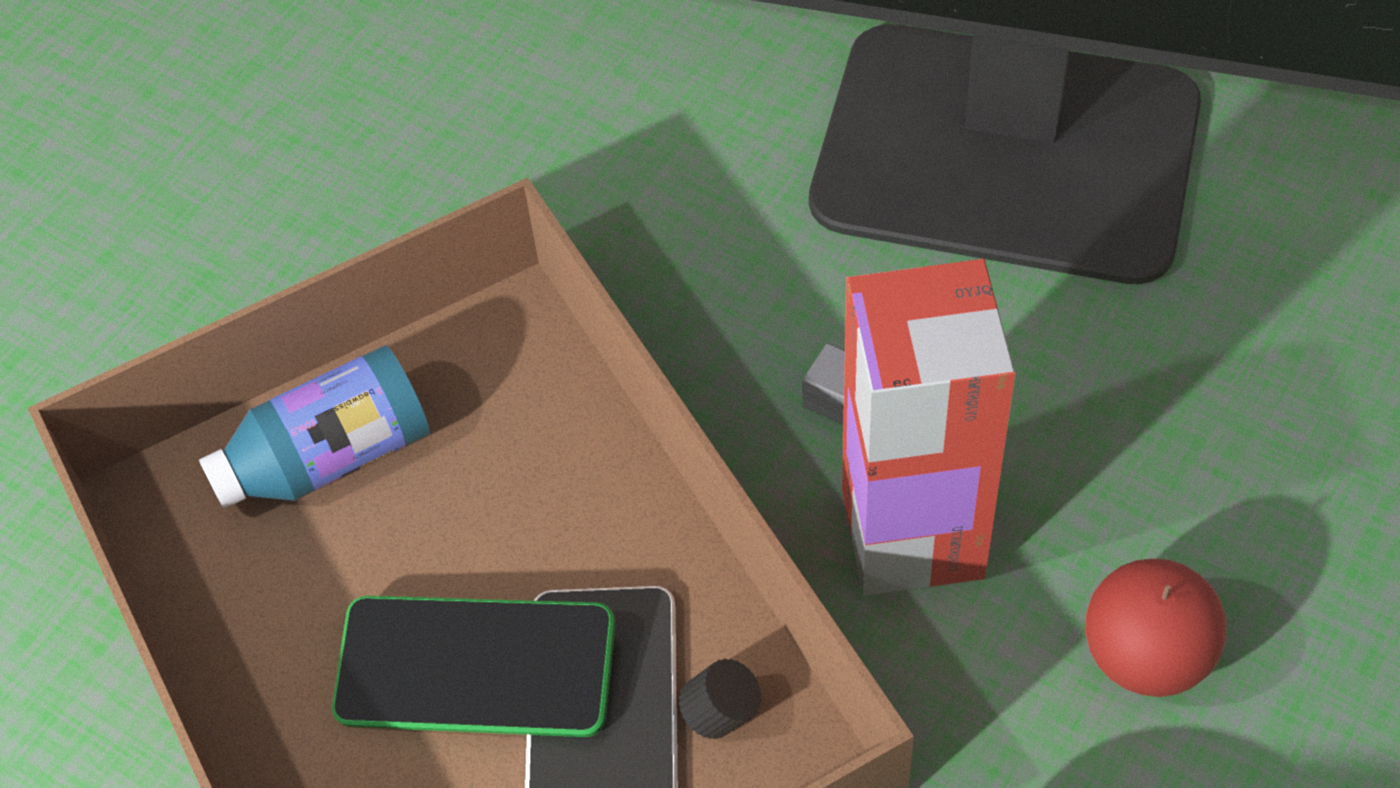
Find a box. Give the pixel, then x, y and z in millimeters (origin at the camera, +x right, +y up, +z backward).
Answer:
(923, 423), at (104, -14, -919)

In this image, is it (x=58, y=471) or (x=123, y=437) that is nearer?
(x=58, y=471)

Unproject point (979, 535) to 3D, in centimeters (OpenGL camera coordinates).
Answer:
(14.3, -7.2, -101.5)

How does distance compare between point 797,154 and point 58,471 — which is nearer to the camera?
point 58,471

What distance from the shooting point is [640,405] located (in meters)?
1.112

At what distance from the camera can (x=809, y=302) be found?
1.163 metres

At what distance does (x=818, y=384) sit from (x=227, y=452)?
324 millimetres

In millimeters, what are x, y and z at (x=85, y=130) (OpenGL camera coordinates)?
(-392, 168, -1266)

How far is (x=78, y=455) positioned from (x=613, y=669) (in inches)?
12.88

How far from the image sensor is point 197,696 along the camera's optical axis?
40.84 inches

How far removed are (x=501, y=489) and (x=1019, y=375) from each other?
0.983 feet

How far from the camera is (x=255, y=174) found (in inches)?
48.77

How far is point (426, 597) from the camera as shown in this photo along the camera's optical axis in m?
1.039

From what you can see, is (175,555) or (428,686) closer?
(428,686)

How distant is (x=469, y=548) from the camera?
1.079 meters

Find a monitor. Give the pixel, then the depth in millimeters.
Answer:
(1046, 144), 1208 millimeters

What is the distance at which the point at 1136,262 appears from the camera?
1155 mm

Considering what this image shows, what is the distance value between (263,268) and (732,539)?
0.349 m

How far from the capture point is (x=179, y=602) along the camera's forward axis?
1069 mm
